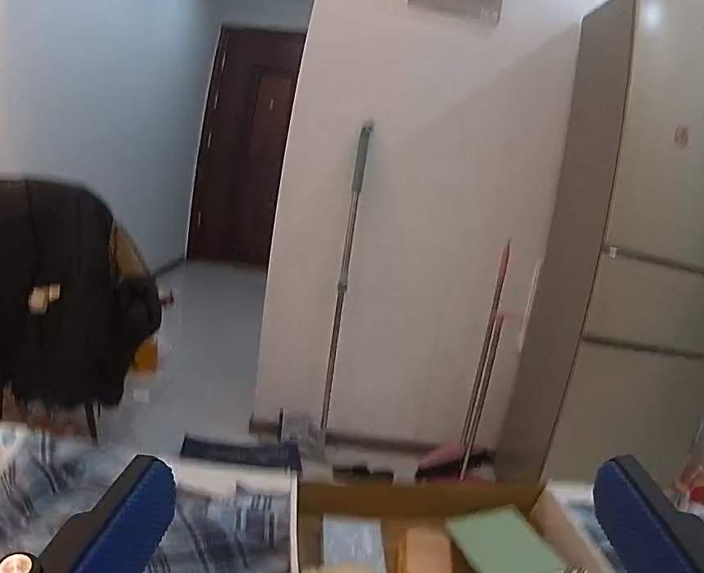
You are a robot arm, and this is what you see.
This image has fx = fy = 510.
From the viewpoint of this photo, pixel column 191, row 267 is 4.2 meters away.
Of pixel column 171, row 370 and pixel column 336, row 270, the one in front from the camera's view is pixel column 336, row 270.
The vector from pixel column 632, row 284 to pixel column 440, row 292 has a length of 0.7 meters.
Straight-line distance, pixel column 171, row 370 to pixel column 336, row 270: 1.1 meters.
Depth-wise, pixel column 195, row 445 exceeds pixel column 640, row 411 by 0.4 meters.
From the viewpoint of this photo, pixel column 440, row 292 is 1.7 meters away.
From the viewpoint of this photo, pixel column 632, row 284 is 1.2 meters away.
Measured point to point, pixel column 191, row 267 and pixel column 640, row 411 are 3.8 meters apart.
